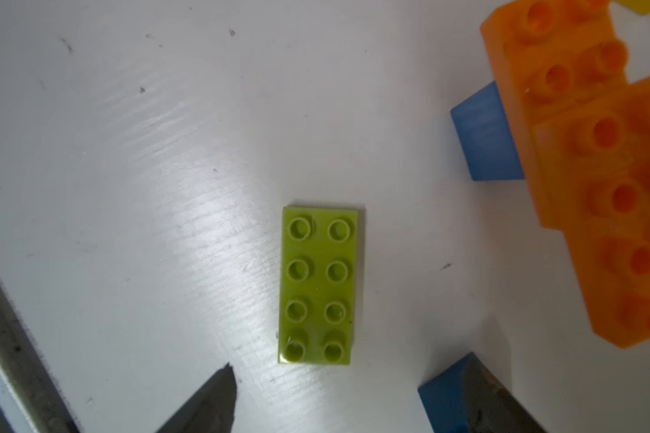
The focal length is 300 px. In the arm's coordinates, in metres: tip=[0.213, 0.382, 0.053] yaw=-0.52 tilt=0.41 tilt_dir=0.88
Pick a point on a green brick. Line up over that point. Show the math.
Green brick: pixel (319, 286)
Spot straight below the gripper: (340, 344)
Error right in the picture ≈ -0.008 m
Error up in the picture ≈ 0.023 m
Picture right, in the arm's axes = (cos(yaw), sin(yaw)) = (cos(-0.52), sin(-0.52)) = (0.868, -0.497)
Picture up, in the arm's axes = (-sin(yaw), cos(yaw)) = (0.497, 0.868)
Move = error right × picture right + error up × picture up = -0.008 × (0.868, -0.497) + 0.023 × (0.497, 0.868) = (0.004, 0.024) m
Target = tip + move = (0.213, 0.382) + (0.004, 0.024) = (0.217, 0.406) m
Distance to move = √(0.004² + 0.024²) = 0.024 m
Lined up already (within 0.02 m)? 0.024 ≥ 0.02, so no
